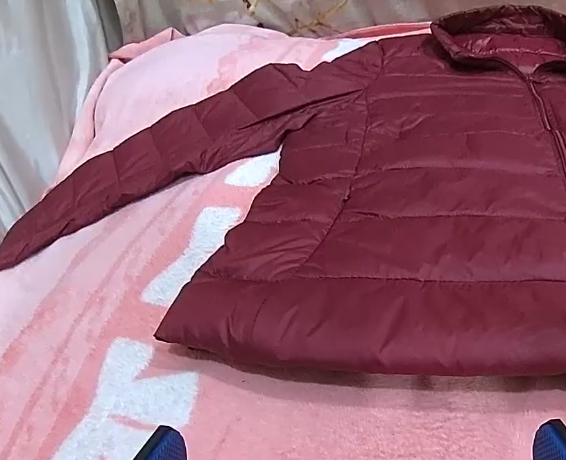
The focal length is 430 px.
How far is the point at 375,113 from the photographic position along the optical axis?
0.43 meters

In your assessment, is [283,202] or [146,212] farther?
[146,212]

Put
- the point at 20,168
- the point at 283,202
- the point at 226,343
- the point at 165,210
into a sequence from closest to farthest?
the point at 226,343 → the point at 283,202 → the point at 165,210 → the point at 20,168

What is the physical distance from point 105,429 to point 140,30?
72.0cm

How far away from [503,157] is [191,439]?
0.29 metres

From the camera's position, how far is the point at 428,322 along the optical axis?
0.18 meters

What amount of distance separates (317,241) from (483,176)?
0.13 m

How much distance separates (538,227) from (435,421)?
12.7cm

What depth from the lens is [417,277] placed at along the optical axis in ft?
0.70

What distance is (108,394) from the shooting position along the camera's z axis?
9.69 inches

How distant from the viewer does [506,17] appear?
49.8 cm

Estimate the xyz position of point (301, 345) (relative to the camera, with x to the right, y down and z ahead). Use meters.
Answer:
(0.008, 0.055, 0.199)

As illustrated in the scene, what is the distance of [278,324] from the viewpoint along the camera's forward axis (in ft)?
0.69

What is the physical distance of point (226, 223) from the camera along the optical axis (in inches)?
14.01

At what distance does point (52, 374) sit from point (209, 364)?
13.9cm

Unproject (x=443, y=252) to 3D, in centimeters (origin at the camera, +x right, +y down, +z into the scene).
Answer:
(8.6, 1.1, 22.0)

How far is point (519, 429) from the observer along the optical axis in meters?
0.15

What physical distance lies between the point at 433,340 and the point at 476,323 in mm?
21

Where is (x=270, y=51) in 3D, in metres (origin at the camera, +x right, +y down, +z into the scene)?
(-0.029, -0.273, 0.619)

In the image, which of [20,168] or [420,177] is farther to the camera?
[20,168]

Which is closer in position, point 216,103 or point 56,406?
point 56,406

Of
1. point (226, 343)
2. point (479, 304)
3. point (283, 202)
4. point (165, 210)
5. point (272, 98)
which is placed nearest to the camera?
point (479, 304)

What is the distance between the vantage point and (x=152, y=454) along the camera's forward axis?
3.58 inches
